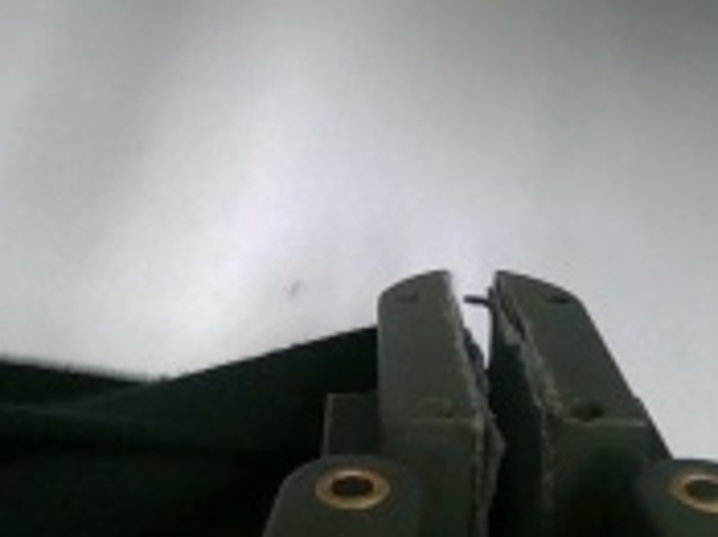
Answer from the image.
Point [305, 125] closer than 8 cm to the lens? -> no
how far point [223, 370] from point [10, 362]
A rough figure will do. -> I get 4 cm.
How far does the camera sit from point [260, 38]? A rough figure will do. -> Looks like 16 cm.
